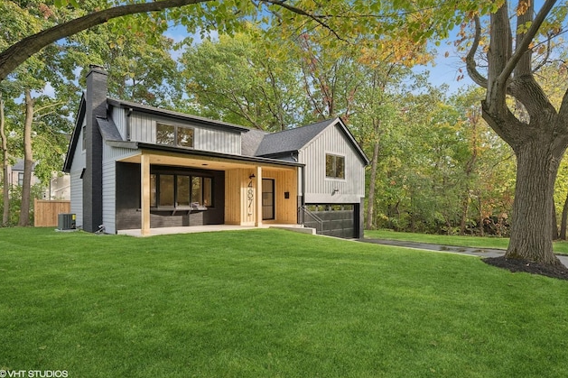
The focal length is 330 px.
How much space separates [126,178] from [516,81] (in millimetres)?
11863

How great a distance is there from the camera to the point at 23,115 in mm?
18649

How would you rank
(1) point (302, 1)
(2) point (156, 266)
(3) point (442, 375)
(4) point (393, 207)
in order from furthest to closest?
1. (4) point (393, 207)
2. (2) point (156, 266)
3. (1) point (302, 1)
4. (3) point (442, 375)

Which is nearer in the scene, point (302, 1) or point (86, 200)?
point (302, 1)

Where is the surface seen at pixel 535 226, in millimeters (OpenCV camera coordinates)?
(5424, 817, 7091)

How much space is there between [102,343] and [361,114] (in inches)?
860

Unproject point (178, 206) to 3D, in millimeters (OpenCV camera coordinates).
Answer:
(-4231, 688, 13138)

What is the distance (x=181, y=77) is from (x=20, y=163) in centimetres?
1932

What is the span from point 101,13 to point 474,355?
4841 mm

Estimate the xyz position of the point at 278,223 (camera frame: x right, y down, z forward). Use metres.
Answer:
(-0.25, 1.59, 15.18)

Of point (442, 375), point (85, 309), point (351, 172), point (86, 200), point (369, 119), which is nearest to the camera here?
point (442, 375)

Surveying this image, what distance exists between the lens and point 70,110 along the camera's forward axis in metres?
20.8

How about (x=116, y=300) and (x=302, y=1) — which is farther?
(x=302, y=1)

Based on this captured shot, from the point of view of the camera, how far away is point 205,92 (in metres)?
27.2

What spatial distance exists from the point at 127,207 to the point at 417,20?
10.6 meters

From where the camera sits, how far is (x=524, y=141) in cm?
728

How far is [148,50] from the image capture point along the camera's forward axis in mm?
24225

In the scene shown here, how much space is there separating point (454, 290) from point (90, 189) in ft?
41.0

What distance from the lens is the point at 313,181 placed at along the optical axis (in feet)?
49.6

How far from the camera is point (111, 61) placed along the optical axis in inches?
929

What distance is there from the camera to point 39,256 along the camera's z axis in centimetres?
688

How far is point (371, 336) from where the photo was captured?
3.25 meters
